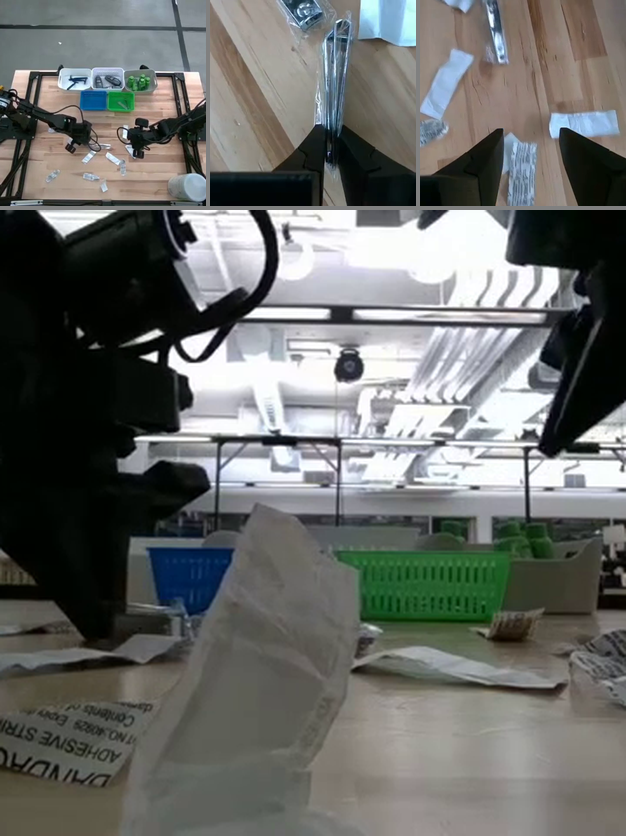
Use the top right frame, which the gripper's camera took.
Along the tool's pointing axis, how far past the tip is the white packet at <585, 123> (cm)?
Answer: Around 9.6 centimetres
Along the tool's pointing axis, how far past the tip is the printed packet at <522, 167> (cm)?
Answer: Around 6.7 centimetres
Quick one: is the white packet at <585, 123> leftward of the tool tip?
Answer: Nope
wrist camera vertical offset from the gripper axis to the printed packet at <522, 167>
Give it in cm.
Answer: 8.0 centimetres down
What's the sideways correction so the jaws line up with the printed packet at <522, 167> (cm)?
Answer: 0.5 centimetres left
